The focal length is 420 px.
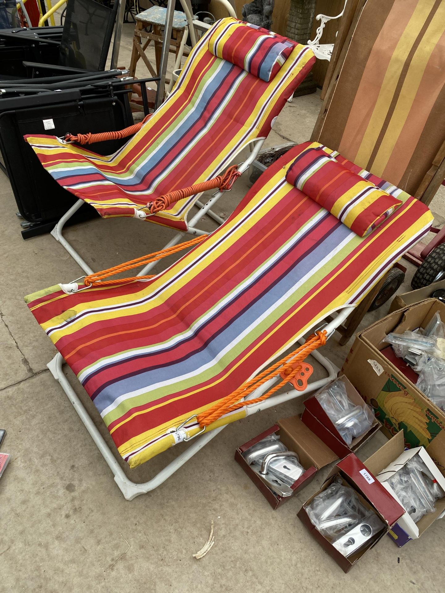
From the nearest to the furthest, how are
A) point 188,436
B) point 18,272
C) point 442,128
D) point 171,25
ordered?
point 188,436
point 442,128
point 18,272
point 171,25

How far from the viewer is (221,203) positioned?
3297 mm

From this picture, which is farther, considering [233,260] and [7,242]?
[7,242]

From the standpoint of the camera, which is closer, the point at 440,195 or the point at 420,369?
the point at 420,369

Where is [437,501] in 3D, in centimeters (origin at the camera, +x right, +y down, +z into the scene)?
(86, 82, 167)

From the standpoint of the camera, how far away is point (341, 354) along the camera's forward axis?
236cm

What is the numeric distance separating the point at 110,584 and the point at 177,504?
35 centimetres

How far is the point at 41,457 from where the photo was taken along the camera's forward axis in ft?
5.71

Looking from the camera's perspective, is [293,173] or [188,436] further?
[293,173]

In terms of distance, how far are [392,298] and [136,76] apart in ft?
13.1

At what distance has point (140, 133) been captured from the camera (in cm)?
270

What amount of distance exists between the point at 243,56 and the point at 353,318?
1.66m

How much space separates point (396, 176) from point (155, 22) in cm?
294

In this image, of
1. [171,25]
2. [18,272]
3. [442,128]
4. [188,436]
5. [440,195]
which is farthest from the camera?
[440,195]

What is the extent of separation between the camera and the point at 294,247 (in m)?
1.89

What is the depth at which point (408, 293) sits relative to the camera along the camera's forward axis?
2.26 metres

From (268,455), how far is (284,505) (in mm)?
209

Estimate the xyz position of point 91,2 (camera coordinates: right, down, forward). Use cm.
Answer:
(-91, -205, 292)

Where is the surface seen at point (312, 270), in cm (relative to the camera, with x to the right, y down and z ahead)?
(39, -11, 182)

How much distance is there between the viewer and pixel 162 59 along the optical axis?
305 centimetres

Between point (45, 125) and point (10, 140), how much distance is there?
0.22 metres

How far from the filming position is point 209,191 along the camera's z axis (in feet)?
11.7

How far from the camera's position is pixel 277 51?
2.33 metres
